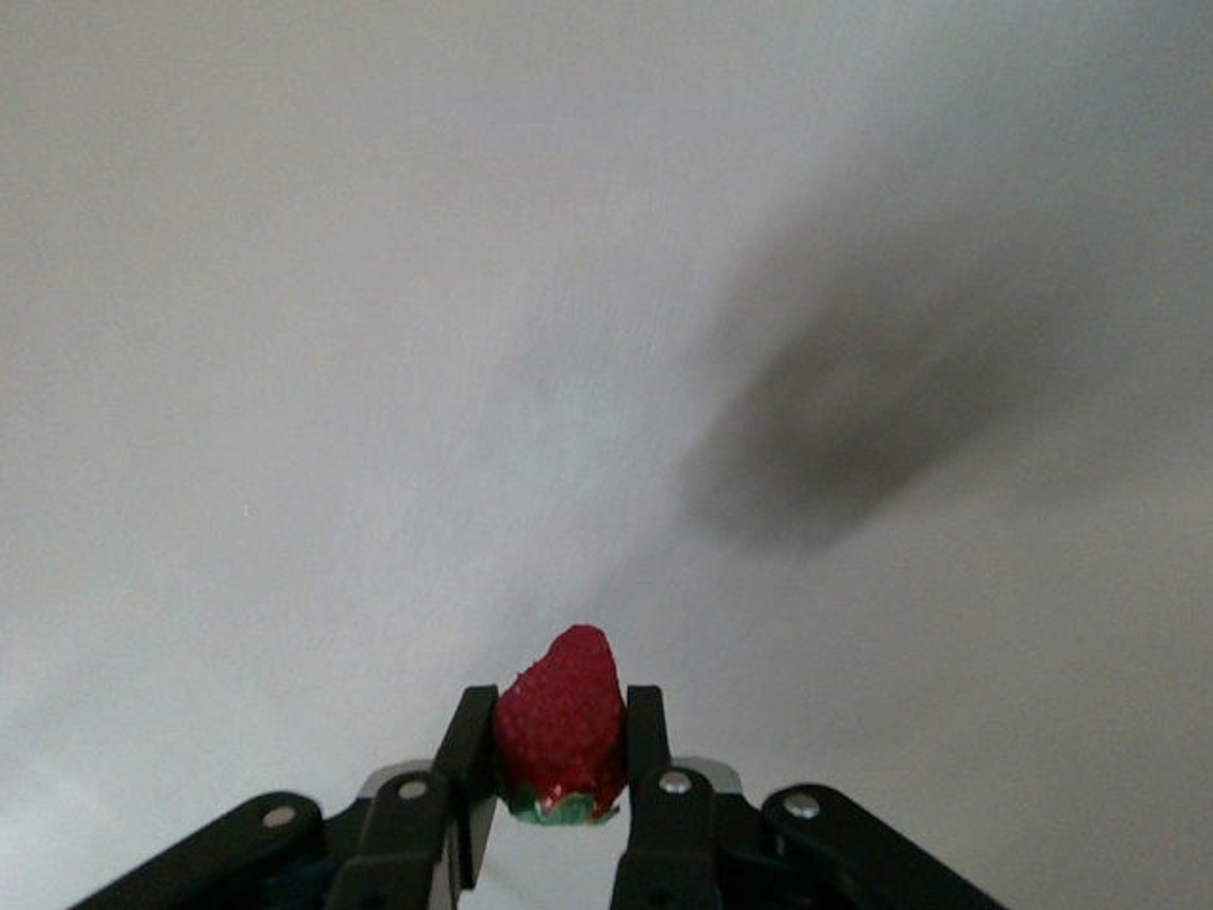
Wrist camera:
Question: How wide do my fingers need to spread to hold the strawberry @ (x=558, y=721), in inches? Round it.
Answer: About 1in.

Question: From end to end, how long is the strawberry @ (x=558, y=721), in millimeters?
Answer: It's about 36mm long.

